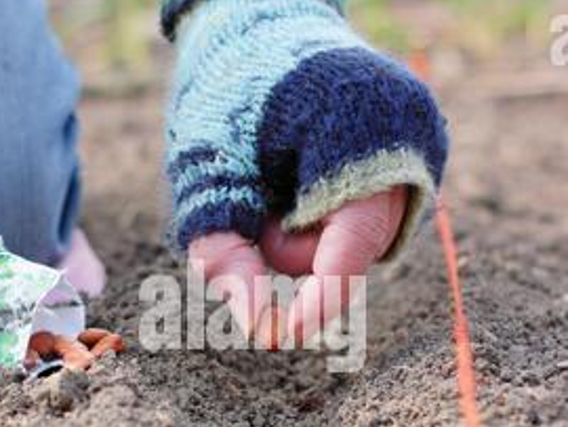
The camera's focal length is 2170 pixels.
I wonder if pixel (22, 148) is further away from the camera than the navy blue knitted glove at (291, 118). Yes
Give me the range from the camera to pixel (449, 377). Around 80.8 centimeters
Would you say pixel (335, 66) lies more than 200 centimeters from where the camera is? No
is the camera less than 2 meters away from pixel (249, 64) Yes
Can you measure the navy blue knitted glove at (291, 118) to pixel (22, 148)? Around 18.7 centimeters
